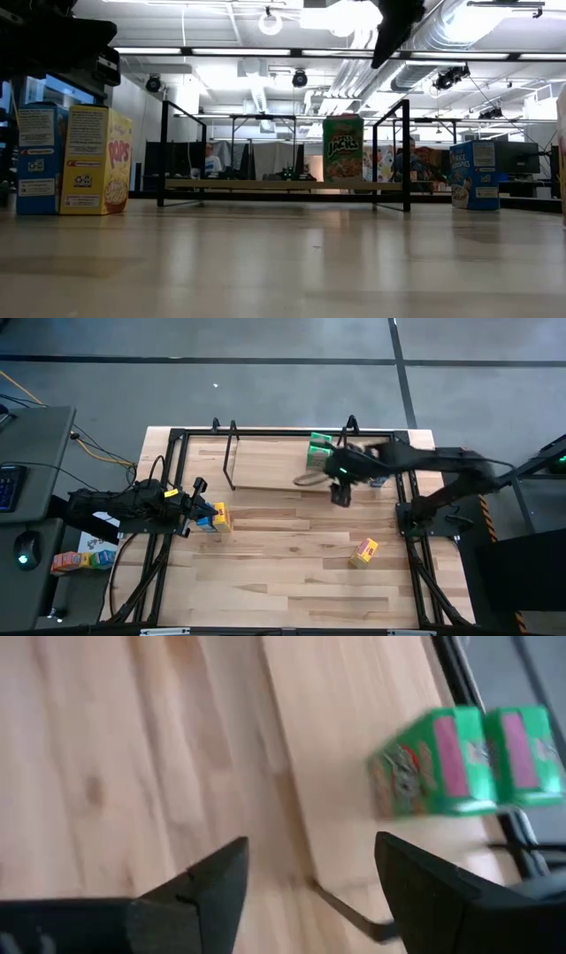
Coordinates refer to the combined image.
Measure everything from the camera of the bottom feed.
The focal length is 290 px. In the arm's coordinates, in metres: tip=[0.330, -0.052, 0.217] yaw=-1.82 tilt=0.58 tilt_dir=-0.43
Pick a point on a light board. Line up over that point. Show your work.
Light board: pixel (354, 768)
Where the gripper would land: (275, 853)
Offset right in the image ≈ 0.082 m
Offset up in the image ≈ 0.090 m
Image right, in the arm's axes = (cos(yaw), sin(yaw)) = (cos(-1.82), sin(-1.82)) = (-0.247, -0.969)
Image up, in the arm's axes = (-sin(yaw), cos(yaw)) = (0.969, -0.247)
Move = offset right × image right + offset up × image up = 0.082 × (-0.247, -0.969) + 0.090 × (0.969, -0.247) = (0.067, -0.102) m
Target = tip + move = (0.330, -0.052) + (0.067, -0.102) = (0.397, -0.154) m
Length of the move = √(0.067² + (-0.102)²) = 0.122 m
Lined up before moving (within 0.02 m)? 0.122 ≥ 0.02, so no
